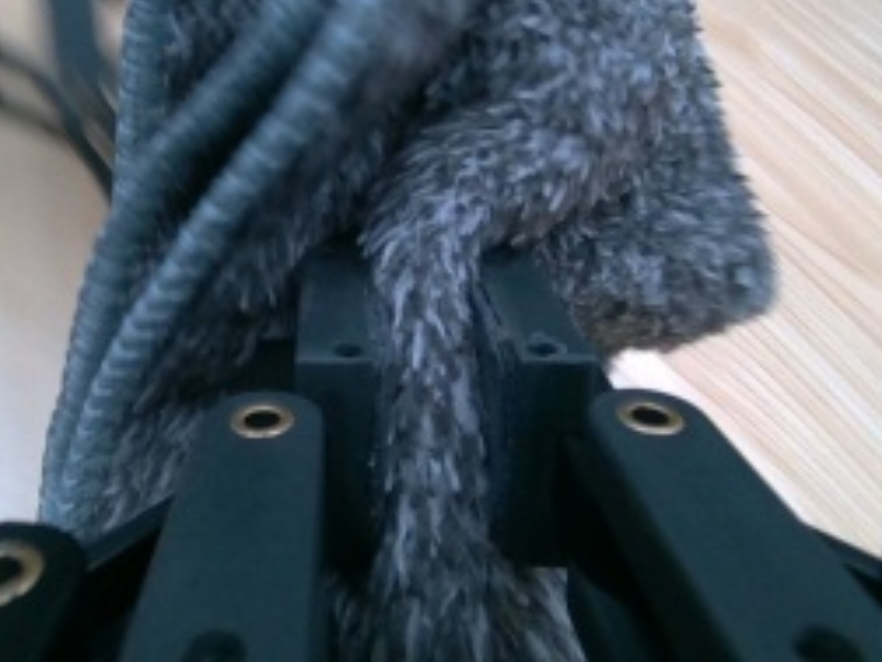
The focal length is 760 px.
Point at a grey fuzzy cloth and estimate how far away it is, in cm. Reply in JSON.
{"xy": [432, 47], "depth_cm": 8.5}
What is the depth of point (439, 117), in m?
0.092
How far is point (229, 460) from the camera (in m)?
0.064
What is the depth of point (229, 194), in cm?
8.1
